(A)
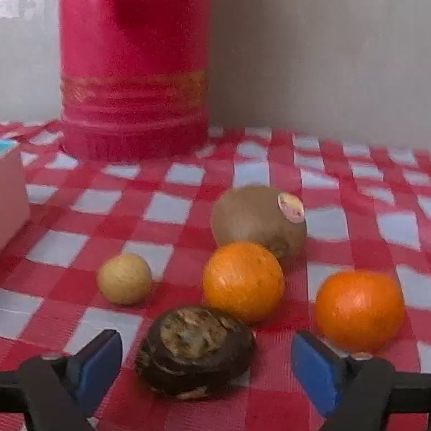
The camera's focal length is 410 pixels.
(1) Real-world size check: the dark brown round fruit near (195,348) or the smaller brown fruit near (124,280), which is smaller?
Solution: The smaller brown fruit
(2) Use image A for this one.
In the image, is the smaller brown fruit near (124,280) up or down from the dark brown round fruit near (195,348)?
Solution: Up
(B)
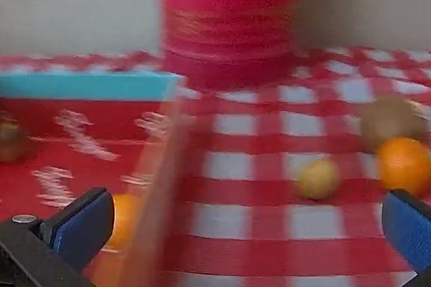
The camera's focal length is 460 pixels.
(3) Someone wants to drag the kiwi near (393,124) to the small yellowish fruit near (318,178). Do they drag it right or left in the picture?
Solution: Left
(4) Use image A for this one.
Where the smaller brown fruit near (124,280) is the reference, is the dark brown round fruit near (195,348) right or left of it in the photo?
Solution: Right
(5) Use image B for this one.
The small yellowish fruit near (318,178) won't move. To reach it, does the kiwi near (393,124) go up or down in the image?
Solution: Down
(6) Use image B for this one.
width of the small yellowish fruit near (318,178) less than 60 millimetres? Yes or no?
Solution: Yes
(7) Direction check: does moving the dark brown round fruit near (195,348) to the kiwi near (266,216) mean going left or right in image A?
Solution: Right
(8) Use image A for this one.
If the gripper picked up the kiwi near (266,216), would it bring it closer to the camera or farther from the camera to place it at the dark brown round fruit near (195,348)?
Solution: Closer
